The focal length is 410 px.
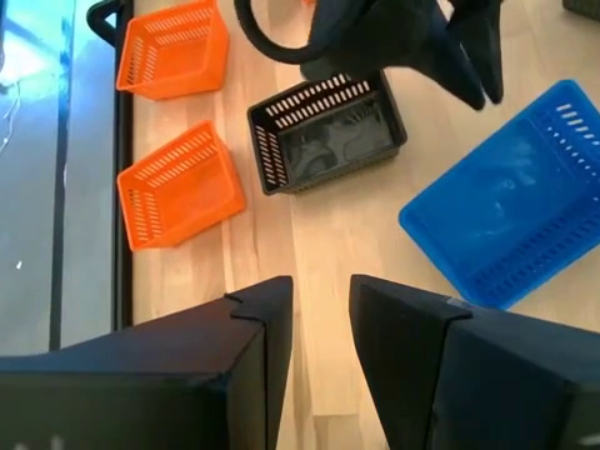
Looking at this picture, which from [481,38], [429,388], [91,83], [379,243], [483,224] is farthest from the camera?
[91,83]

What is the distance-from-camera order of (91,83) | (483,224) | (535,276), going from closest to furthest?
(535,276), (483,224), (91,83)

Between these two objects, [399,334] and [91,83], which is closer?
[399,334]

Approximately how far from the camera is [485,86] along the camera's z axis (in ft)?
0.878

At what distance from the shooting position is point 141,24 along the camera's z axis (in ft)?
1.888

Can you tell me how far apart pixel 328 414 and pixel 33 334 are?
2.088 metres

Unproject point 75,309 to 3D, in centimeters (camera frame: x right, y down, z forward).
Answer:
(-107.6, 40.4, 188.2)

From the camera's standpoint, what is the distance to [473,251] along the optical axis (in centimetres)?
39.4

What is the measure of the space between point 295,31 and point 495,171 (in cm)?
32.0

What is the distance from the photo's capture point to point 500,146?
39.4cm

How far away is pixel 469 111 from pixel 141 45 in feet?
1.532

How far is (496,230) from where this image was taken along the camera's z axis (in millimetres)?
392

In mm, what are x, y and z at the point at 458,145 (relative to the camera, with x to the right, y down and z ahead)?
(164, -83, 429)

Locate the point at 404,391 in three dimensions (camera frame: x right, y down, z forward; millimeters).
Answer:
(19, 31, 76)

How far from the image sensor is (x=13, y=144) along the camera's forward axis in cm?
238.4

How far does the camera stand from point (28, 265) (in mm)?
2092

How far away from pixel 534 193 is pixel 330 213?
0.659 ft

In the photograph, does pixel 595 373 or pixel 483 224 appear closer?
pixel 595 373

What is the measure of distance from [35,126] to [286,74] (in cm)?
241.8

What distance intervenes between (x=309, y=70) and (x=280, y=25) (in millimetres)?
313

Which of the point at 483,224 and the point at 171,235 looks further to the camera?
the point at 171,235

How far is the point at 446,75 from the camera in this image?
0.267 meters

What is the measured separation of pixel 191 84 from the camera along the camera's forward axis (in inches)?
21.82
